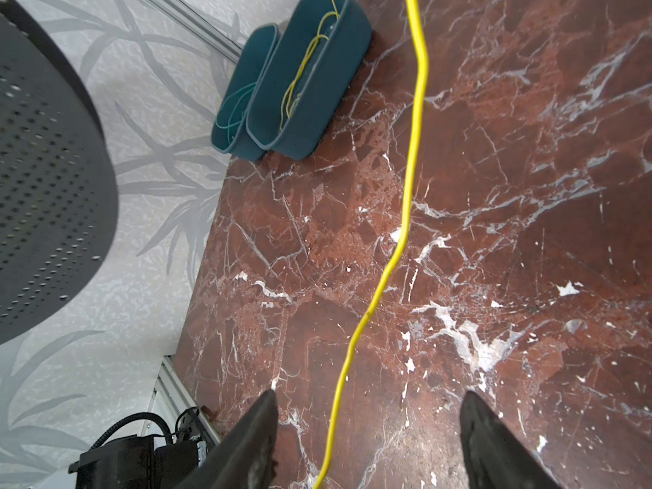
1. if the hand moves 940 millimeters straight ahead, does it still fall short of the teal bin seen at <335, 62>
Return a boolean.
false
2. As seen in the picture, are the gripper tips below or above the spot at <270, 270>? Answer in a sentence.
The gripper tips appear below the spot at <270, 270> in the picture.
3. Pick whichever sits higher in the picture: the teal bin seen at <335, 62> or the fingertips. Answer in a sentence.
In the picture, the teal bin seen at <335, 62> appears higher than the fingertips.
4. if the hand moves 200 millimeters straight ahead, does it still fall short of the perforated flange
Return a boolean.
false
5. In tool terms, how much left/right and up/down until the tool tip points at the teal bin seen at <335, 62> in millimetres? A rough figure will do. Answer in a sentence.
Shift it 36 millimeters left and 122 millimeters up.
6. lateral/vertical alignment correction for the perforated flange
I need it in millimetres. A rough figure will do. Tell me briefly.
About 156 millimeters left and 45 millimeters up.
